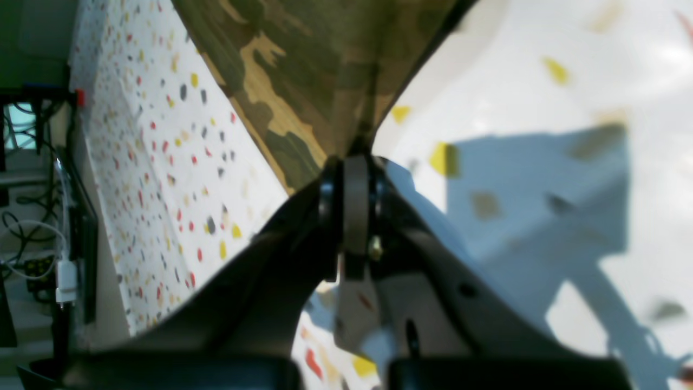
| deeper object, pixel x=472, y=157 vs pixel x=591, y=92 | Pixel x=472, y=157. |
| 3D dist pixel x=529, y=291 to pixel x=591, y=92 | 65 mm. |
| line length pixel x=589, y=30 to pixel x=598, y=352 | 97 mm. |
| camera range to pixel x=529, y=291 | 100 mm. |
